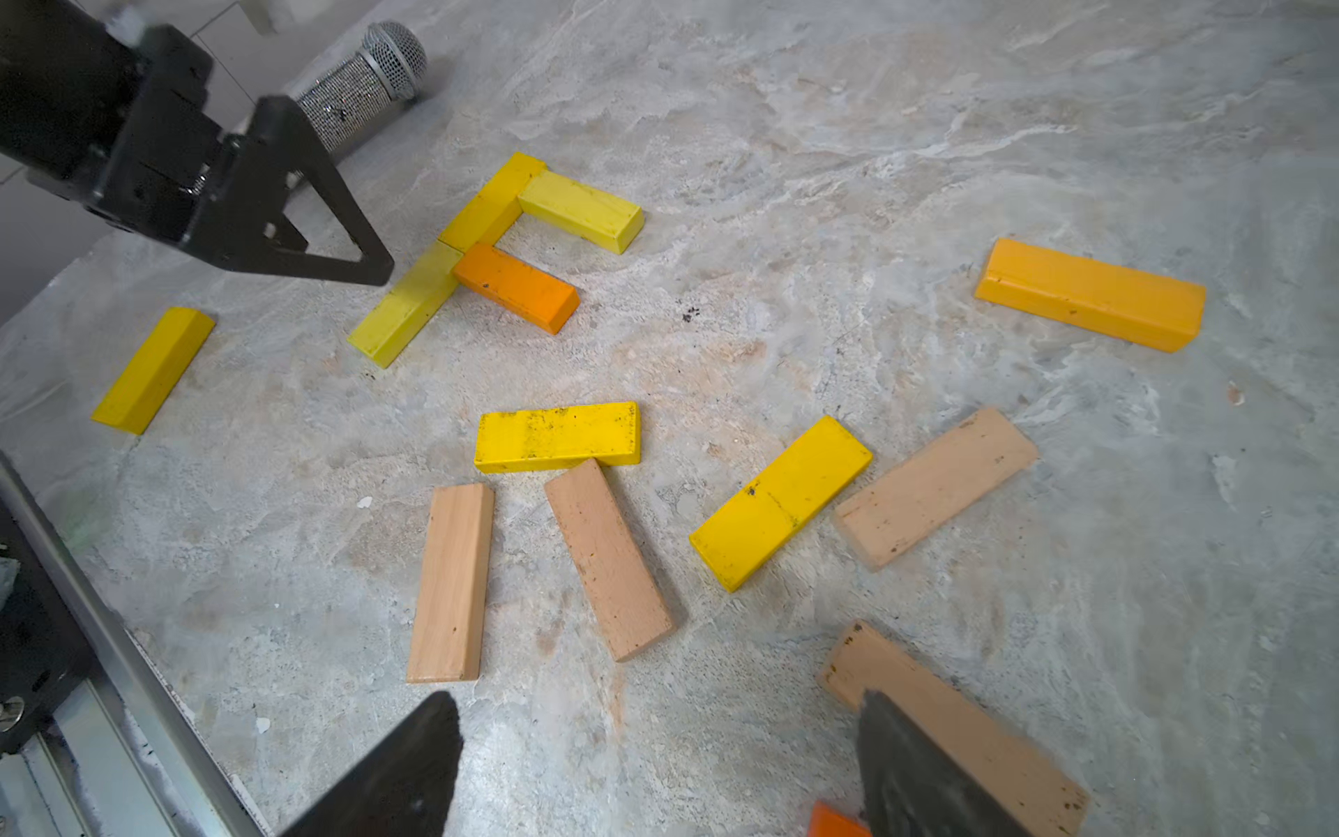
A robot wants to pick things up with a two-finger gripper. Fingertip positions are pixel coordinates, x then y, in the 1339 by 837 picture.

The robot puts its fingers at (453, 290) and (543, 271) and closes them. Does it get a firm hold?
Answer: No

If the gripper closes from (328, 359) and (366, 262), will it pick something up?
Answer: No

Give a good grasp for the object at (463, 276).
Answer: [[467, 317], [527, 246]]

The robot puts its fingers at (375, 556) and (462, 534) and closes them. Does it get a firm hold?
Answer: No

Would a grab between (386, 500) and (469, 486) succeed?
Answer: No

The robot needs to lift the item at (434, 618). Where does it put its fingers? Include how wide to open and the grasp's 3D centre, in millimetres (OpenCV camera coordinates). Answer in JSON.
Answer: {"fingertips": [[412, 582], [507, 576]], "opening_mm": 52, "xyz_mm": [-98, 66, 244]}

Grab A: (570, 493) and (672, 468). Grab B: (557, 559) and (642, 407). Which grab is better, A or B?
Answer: B

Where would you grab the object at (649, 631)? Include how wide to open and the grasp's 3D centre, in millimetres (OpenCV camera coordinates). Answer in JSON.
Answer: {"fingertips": [[536, 530], [648, 504]], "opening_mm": 60, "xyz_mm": [-30, 37, 245]}

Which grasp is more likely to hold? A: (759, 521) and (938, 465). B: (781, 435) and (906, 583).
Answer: B

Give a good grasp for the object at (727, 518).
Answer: [[791, 421], [917, 579]]

